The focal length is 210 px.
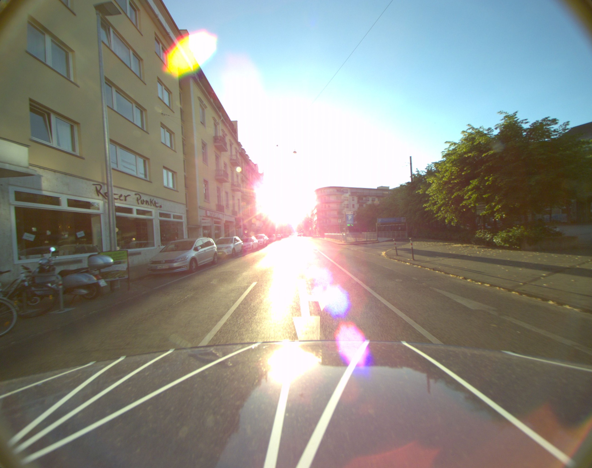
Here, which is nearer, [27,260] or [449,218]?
[27,260]

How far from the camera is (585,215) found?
35.8 m

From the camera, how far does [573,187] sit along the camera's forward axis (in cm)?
968

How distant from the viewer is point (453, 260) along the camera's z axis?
973 centimetres

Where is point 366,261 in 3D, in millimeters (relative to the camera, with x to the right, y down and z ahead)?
(3645, 1343, 11003)

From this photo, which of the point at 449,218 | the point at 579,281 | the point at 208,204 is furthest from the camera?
the point at 208,204

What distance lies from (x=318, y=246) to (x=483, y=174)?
49.6 feet

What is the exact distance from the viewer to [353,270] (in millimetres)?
8611

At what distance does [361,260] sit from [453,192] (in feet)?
32.5

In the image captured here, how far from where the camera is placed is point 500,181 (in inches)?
438

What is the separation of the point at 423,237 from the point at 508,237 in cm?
1514

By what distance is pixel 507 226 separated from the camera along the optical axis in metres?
12.6

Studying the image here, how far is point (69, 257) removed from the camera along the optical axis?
8678 mm

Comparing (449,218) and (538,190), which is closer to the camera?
(538,190)

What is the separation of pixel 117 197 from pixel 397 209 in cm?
3513

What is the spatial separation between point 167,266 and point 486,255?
49.2ft

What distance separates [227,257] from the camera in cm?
1528

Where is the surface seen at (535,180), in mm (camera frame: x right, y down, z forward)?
(11183, -2595, 9742)

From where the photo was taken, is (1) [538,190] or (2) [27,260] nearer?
(2) [27,260]

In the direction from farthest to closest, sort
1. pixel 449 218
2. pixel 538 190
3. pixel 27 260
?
pixel 449 218 → pixel 538 190 → pixel 27 260

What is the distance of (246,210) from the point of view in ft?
126

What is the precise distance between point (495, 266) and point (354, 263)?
17.3 feet

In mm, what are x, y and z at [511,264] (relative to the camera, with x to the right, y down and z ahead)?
(8361, 1090, 8094)
